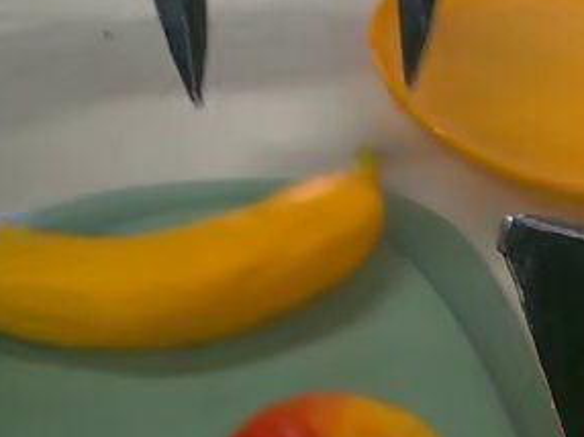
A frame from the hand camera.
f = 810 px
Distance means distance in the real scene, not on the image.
The Euclidean distance from the point at [564, 248] to the point at [58, 221] measures 10 inches.
The Euclidean distance from the point at [143, 380] to the point at [192, 162] measures 4 inches.
The Euclidean distance from the point at [366, 274] to the point at [550, 354] measures 8 inches.
From the viewpoint of this photo, the point at [58, 221] is 12 inches away.
